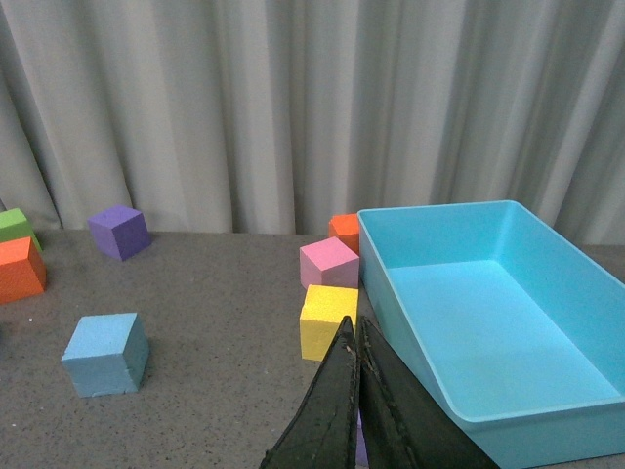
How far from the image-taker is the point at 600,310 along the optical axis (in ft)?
1.363

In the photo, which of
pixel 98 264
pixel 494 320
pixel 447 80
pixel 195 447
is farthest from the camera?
pixel 98 264

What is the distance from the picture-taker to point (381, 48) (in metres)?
0.578

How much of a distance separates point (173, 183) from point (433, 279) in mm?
440

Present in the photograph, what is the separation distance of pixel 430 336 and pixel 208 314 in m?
0.279

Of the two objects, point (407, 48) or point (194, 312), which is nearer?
point (194, 312)

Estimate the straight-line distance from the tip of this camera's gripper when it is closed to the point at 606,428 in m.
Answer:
0.326

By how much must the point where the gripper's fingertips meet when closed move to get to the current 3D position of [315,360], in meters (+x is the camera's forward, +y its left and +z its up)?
(0.337, 0.005, -0.114)

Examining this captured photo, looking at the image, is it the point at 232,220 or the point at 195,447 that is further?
the point at 232,220

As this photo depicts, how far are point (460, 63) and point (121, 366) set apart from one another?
56.4 centimetres

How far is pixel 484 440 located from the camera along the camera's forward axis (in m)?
0.285

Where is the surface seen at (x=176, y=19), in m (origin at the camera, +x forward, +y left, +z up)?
(0.506, 0.180, 0.290)

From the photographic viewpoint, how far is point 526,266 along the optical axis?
53.1cm

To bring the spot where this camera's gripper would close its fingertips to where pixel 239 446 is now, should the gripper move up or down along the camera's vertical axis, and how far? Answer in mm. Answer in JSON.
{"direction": "down", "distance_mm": 166}

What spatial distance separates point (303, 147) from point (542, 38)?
14.44 inches

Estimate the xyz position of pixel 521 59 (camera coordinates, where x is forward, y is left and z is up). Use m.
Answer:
(0.529, -0.287, 0.248)

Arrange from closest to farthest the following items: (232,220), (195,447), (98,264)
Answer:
(195,447) → (98,264) → (232,220)

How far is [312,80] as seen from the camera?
0.596 meters

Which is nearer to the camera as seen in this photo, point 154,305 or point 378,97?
point 154,305

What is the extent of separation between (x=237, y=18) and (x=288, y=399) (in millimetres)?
487

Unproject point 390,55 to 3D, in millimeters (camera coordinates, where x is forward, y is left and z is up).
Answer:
(588, -117, 280)

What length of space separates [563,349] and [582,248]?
278mm

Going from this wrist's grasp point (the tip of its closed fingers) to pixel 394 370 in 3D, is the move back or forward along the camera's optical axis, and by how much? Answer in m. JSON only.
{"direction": "back", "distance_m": 0.023}

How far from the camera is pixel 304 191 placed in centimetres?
69.2

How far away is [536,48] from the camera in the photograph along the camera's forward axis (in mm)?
514

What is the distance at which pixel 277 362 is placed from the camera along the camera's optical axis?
1.427 feet

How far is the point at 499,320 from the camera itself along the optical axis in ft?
1.602
